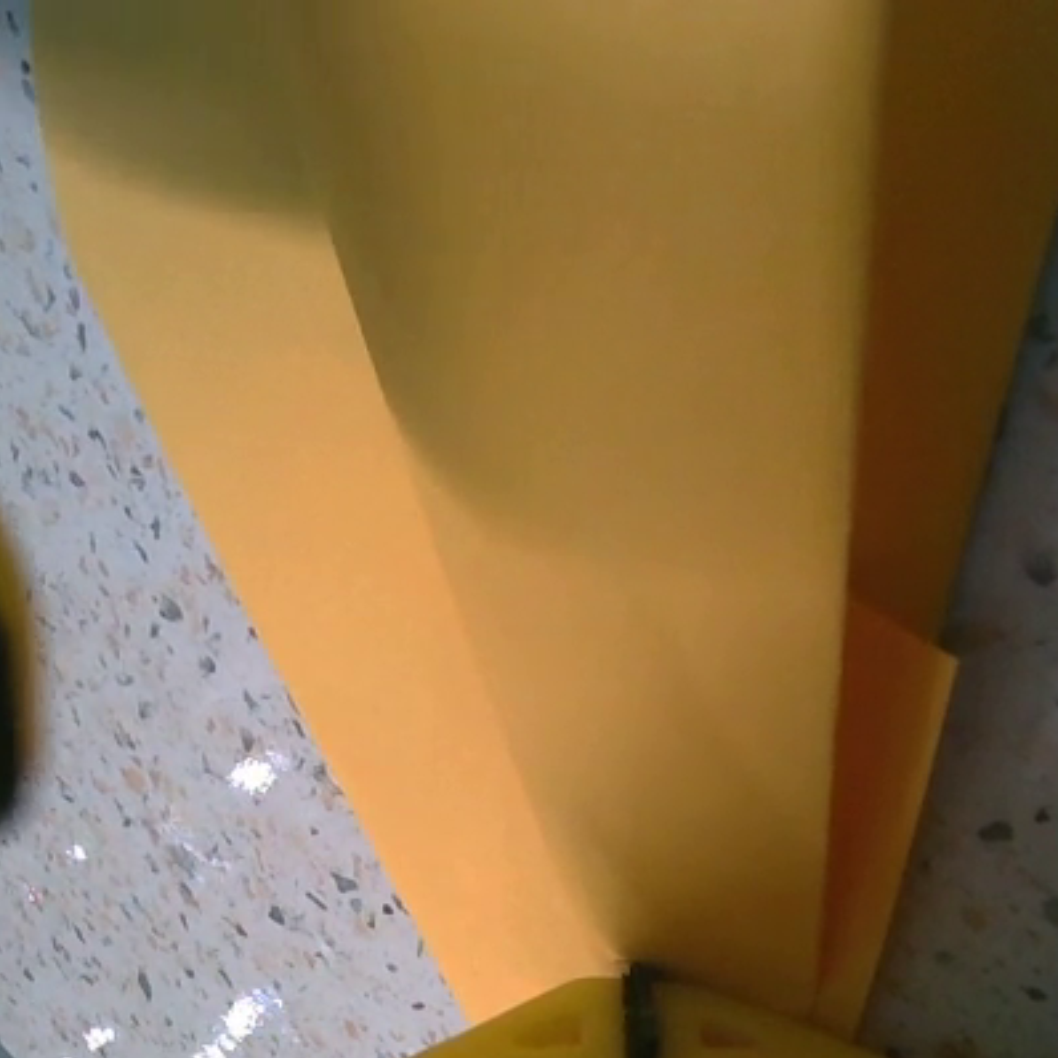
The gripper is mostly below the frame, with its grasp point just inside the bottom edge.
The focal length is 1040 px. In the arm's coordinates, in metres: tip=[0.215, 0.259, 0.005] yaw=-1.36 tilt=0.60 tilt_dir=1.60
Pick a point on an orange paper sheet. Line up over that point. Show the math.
Orange paper sheet: at (551, 413)
Where the gripper would land: (658, 1026)
Offset right in the image ≈ -0.007 m
Offset up in the image ≈ 0.055 m
Image right, in the arm's axes = (cos(yaw), sin(yaw)) = (cos(-1.36), sin(-1.36)) = (0.209, -0.978)
Image up, in the arm's axes = (-sin(yaw), cos(yaw)) = (0.978, 0.209)
Move = offset right × image right + offset up × image up = -0.007 × (0.209, -0.978) + 0.055 × (0.978, 0.209) = (0.052, 0.018) m
Goal = tip + move = (0.215, 0.259) + (0.052, 0.018) = (0.267, 0.277) m
Length of the move = √(0.052² + 0.018²) = 0.055 m
Lined up before moving (within 0.02 m)? 0.055 ≥ 0.02, so no
